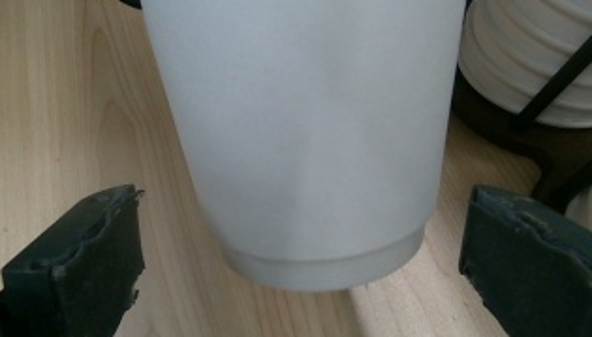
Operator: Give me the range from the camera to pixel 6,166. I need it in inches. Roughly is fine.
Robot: Pixel 6,166 sits about 8 inches away.
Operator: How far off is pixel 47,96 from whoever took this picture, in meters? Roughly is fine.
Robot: I'd estimate 0.23 meters.
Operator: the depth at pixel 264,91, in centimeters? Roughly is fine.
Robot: Maybe 8 centimeters.
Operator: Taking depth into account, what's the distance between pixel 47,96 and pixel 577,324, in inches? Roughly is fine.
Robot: I get 10 inches.
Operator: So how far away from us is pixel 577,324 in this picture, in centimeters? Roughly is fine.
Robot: It's 6 centimeters away.
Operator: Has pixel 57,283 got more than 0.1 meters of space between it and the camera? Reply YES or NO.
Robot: NO
